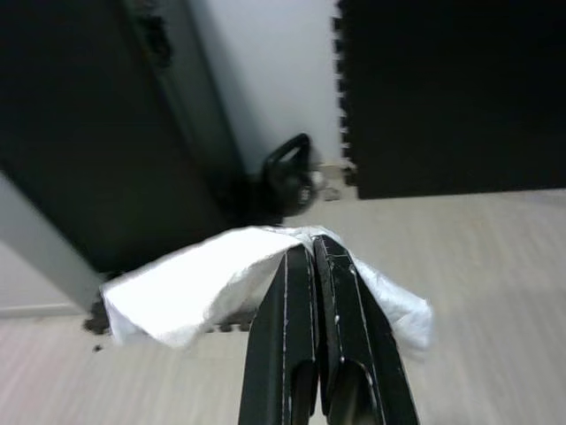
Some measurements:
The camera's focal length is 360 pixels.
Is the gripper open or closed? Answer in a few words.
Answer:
closed
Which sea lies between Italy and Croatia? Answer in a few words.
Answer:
the Adriatic Sea
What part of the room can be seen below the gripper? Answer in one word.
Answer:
floor
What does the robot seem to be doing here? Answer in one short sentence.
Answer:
It seems to be picking up or carrying a thin white sheet, like a tissue.
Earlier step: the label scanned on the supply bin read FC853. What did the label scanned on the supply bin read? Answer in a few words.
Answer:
FC853
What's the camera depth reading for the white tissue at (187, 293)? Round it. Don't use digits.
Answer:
Eleven centimetres
